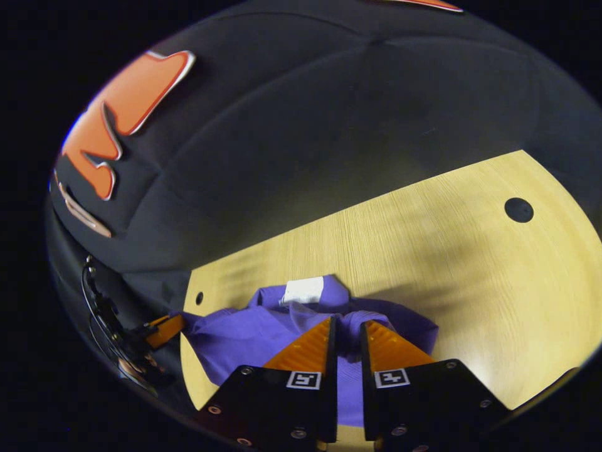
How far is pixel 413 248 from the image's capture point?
26.6cm

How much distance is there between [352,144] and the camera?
24.1 centimetres

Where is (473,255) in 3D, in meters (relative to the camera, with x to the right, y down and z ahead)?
(0.232, 0.046, 0.198)

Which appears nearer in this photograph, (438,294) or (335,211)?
(438,294)

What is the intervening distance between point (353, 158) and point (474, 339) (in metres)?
0.319

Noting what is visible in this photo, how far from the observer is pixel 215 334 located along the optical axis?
25.8 cm

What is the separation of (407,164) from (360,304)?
0.834 ft

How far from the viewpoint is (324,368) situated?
7.4cm

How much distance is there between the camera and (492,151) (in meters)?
0.220

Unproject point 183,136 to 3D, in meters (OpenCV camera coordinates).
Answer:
(-0.156, -0.126, 0.200)

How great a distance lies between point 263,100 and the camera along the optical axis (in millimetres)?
176

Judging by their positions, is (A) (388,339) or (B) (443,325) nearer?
(A) (388,339)

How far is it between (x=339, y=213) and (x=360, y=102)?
26.2 cm

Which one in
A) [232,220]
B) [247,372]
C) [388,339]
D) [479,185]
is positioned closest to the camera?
[247,372]

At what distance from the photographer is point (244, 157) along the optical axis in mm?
252

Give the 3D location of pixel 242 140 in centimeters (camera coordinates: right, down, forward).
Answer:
(-7.7, -11.9, 22.4)

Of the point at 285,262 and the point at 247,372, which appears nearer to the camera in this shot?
the point at 247,372

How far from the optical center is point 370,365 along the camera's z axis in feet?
0.234

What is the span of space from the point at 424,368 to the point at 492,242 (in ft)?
0.846

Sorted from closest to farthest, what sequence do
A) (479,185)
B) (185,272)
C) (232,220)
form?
(479,185)
(232,220)
(185,272)

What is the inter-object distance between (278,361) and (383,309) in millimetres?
195

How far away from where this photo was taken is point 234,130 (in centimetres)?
20.9

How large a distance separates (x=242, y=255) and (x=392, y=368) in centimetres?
50.1
